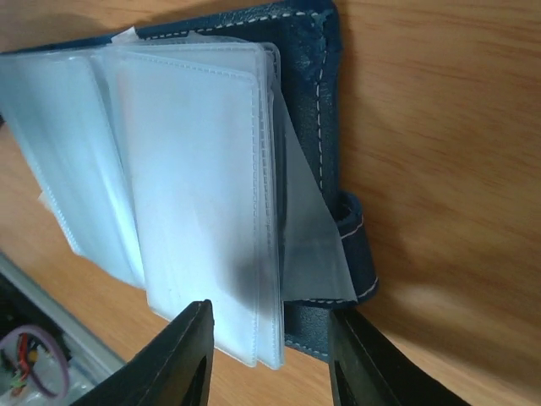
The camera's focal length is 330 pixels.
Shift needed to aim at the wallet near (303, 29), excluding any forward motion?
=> Right by 6 mm / up by 74 mm
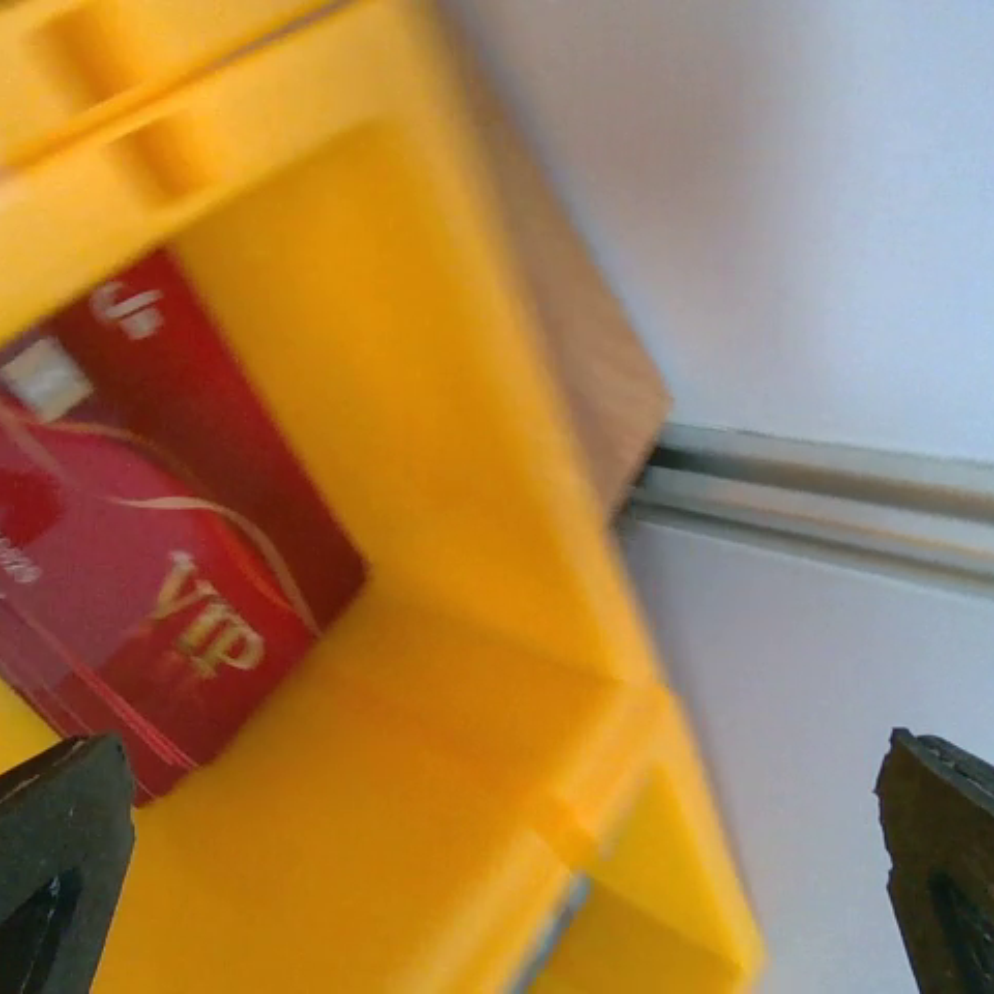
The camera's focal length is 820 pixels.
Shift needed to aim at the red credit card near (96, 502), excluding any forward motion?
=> Left by 68 mm / up by 11 mm
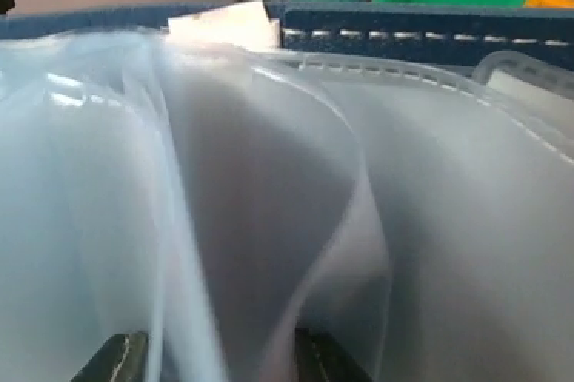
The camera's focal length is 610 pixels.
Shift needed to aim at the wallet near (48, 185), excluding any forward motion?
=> Left by 25 mm / up by 29 mm
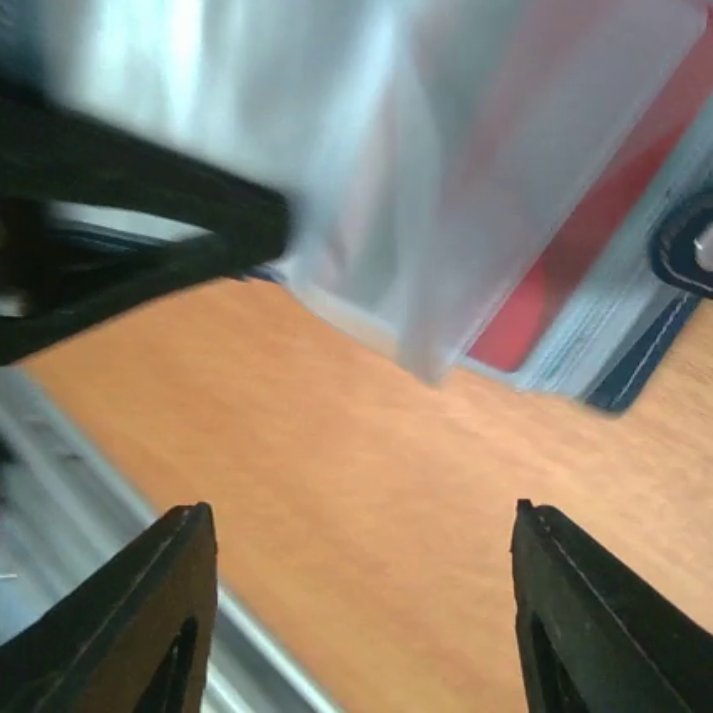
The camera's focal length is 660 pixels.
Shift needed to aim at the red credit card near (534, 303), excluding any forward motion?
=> Right by 35 mm / up by 13 mm
